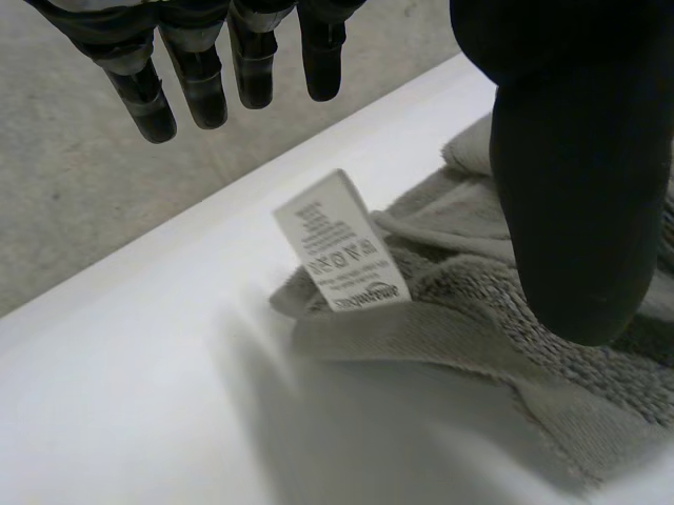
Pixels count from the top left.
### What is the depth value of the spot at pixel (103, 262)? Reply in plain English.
Roughly 56.3 cm from the viewpoint.

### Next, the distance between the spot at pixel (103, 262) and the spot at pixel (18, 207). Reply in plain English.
Around 11.8 cm, point to point.

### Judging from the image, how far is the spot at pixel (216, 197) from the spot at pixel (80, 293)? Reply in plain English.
21.9 cm or so.

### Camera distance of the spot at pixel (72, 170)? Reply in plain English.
Depth: 53.6 cm.

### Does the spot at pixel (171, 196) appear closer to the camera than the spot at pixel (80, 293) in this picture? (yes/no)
no

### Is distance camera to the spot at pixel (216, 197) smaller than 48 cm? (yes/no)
no

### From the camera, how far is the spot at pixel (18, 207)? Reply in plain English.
Looks like 51.9 cm.

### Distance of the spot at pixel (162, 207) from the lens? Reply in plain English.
Approximately 60.0 cm.

